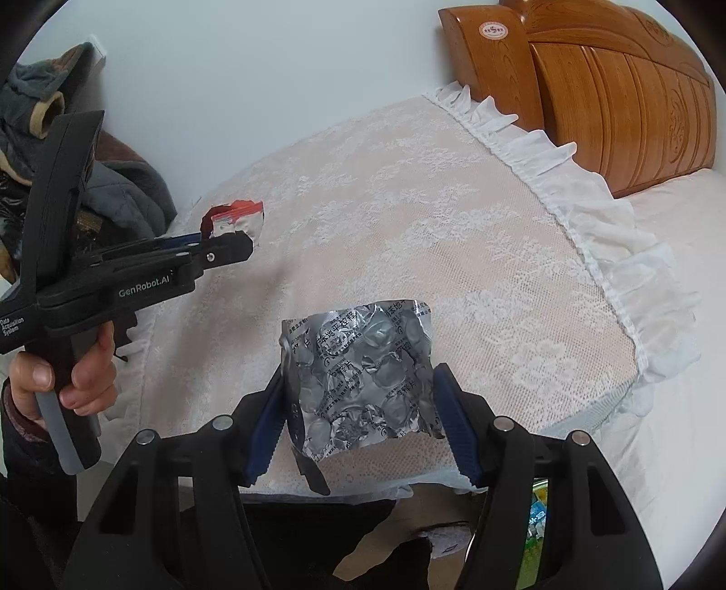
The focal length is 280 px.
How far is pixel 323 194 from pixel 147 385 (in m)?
0.38

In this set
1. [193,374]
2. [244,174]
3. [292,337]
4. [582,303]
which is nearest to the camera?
[292,337]

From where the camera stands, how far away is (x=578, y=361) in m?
0.15

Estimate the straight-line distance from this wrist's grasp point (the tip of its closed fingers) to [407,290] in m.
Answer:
0.12

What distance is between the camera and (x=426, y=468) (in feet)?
0.53

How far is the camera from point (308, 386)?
10.7 cm

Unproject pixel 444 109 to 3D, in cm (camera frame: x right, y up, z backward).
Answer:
(14.5, 33.3, -39.5)

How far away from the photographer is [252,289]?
0.32m

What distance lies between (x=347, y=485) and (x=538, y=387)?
153 mm

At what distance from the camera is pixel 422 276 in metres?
0.24

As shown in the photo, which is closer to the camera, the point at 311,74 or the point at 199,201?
the point at 311,74

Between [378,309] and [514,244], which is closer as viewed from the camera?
[378,309]

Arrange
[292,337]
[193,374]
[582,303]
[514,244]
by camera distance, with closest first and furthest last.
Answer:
[292,337], [582,303], [514,244], [193,374]

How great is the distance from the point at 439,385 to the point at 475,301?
0.13 meters

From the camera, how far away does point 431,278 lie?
0.24 metres

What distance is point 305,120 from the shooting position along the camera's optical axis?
1.567 feet

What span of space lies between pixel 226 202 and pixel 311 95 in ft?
0.89

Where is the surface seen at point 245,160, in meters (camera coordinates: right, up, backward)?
(-0.256, 0.302, -0.522)

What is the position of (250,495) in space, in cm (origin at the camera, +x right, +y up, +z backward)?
(-10.2, -17.9, -19.3)

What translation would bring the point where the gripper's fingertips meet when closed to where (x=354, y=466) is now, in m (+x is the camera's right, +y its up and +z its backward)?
(-0.007, -0.085, -0.048)

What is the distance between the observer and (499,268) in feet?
0.71

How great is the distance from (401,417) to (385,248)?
0.19 meters

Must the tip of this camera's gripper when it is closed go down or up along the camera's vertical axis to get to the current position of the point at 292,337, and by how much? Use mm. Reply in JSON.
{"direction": "up", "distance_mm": 20}

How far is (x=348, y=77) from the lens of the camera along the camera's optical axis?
41.5 centimetres

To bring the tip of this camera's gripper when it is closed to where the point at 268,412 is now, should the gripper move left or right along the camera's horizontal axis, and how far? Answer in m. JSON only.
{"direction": "left", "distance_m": 0.032}

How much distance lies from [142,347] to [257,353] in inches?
10.77

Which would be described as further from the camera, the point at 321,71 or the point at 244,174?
the point at 244,174
